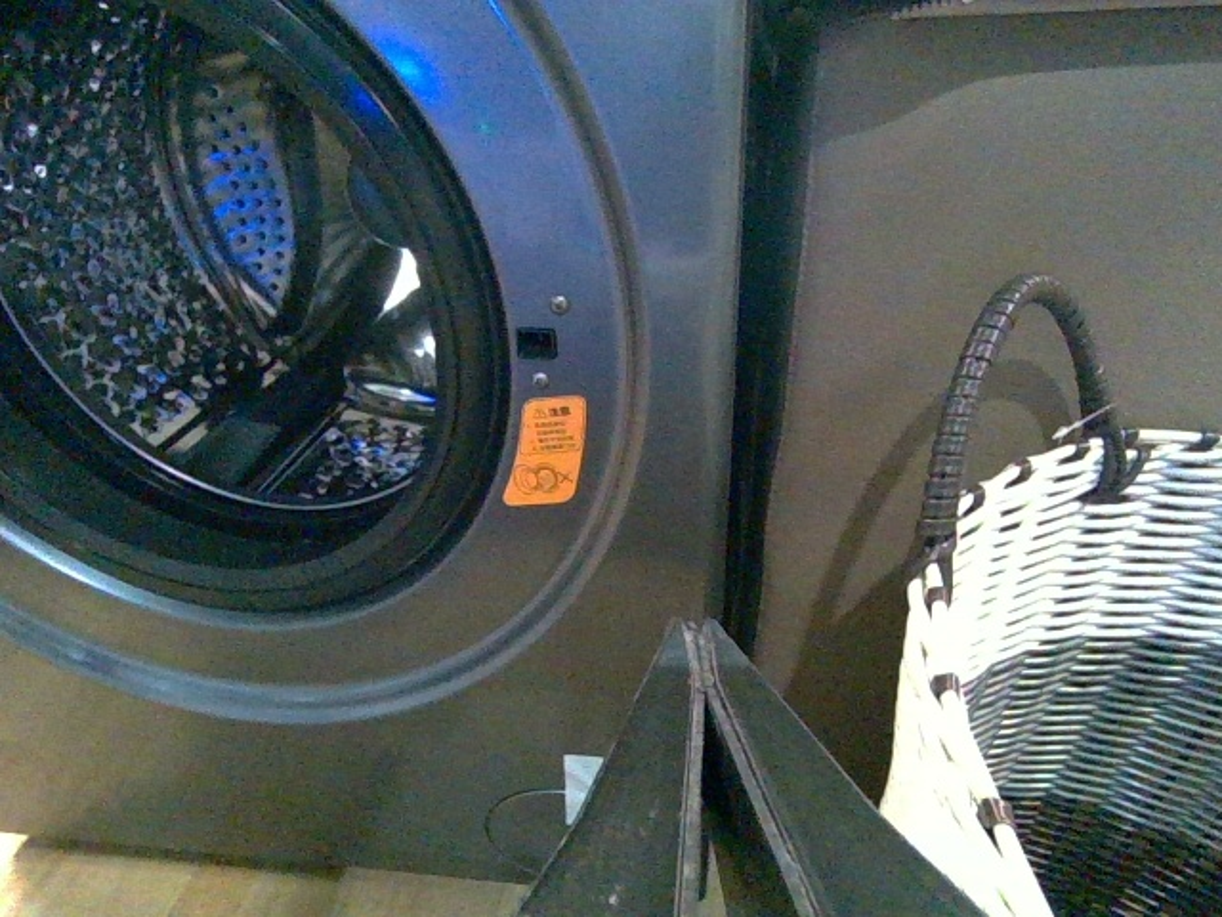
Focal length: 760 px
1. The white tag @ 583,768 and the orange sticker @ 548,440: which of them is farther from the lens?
My answer is the orange sticker.
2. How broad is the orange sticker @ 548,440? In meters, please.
Close to 0.03 meters.
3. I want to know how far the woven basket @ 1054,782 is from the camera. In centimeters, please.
It's 47 centimeters away.
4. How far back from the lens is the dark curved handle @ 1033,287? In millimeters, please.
About 268 millimeters from the camera.
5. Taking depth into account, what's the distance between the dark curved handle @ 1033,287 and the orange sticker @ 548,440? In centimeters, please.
Roughly 21 centimeters.
